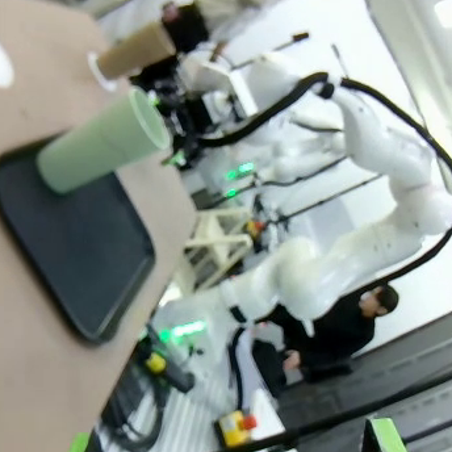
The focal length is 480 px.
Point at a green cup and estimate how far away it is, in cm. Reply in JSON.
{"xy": [128, 133], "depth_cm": 55.1}
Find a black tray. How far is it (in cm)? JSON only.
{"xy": [83, 241], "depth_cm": 64.4}
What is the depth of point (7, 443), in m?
0.384
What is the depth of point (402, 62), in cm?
371.8
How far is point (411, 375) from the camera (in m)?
3.544
